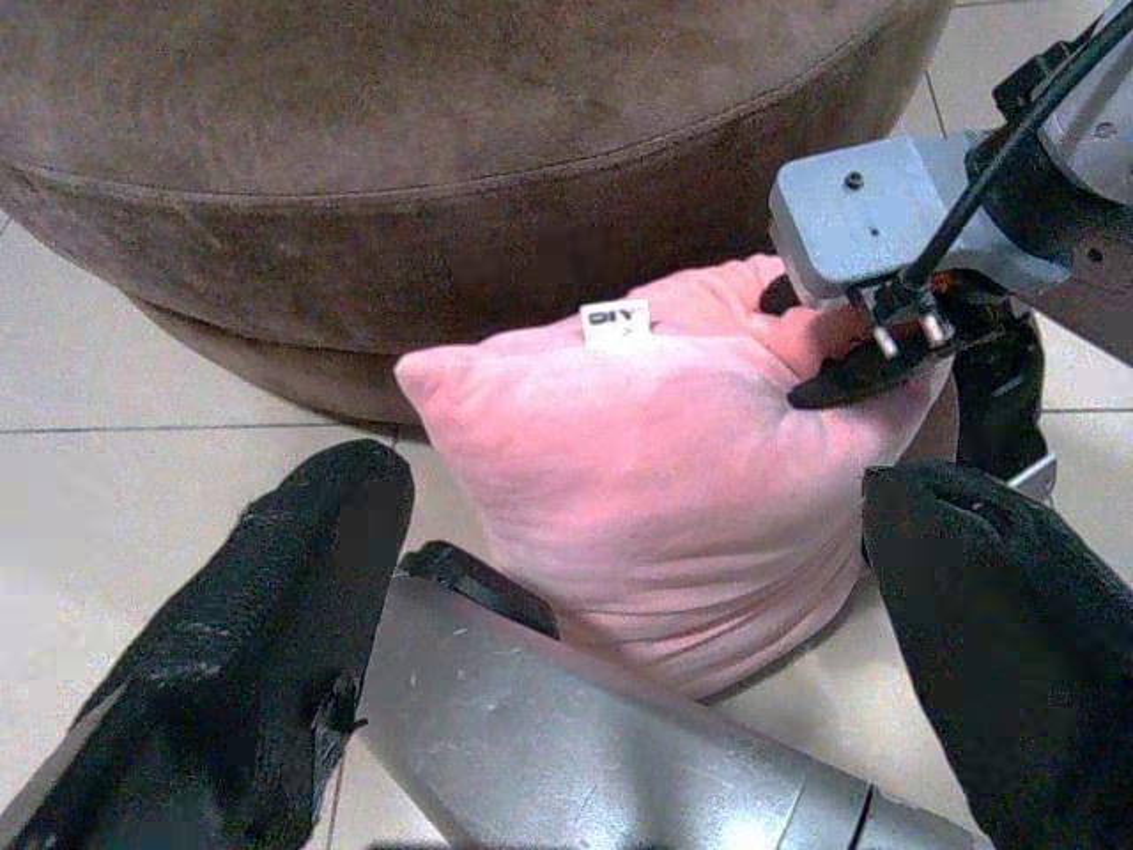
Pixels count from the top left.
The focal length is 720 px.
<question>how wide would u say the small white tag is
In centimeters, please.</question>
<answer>2.1 centimetres</answer>
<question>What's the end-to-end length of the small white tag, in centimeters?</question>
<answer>3.2 centimetres</answer>
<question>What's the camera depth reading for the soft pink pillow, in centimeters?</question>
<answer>33.9 centimetres</answer>
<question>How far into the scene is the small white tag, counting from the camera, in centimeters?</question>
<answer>32.8 centimetres</answer>
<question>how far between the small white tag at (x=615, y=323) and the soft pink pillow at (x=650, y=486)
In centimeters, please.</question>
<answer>7.8 centimetres</answer>
